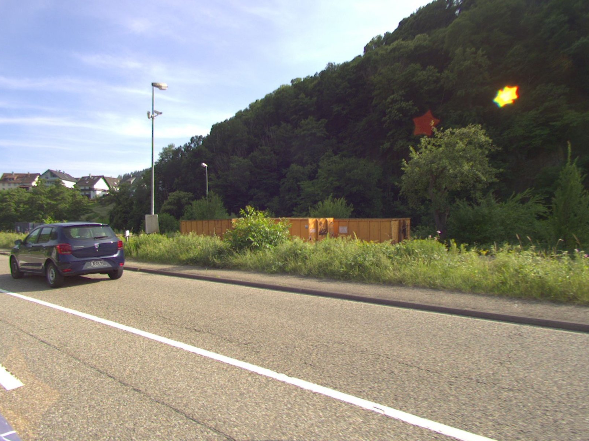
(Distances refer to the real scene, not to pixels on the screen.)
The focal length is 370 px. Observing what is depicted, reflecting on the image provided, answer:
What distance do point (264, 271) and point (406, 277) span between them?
3.64m

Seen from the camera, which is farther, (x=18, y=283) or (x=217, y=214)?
(x=217, y=214)

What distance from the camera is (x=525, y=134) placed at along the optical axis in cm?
7308

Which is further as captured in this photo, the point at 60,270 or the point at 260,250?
the point at 260,250

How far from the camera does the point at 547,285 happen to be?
21.1 feet

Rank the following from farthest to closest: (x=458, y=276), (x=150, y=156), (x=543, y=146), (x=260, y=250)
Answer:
(x=543, y=146), (x=150, y=156), (x=260, y=250), (x=458, y=276)

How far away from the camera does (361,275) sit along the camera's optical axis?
828 centimetres

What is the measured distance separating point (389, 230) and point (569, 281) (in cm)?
1569

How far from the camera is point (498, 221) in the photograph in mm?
23916

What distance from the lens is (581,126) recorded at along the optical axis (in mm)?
75342

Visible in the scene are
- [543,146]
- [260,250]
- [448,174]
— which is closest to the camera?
[260,250]

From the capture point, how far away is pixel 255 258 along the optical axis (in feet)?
34.2

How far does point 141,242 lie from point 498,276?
743 cm

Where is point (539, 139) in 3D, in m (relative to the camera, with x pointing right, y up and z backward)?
(46.50, 14.99, -73.39)

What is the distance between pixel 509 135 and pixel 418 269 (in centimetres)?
7942

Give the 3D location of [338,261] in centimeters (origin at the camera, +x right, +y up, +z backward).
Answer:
(104, -95, -888)

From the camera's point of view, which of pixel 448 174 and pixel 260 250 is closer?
pixel 260 250

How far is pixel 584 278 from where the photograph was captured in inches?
249

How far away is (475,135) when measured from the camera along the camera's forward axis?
24.0 meters

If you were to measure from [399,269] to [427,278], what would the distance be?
635 mm

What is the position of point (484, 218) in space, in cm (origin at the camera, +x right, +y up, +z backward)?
(1121, 10, -2266)

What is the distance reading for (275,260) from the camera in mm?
9904

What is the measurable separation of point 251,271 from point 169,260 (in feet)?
12.8
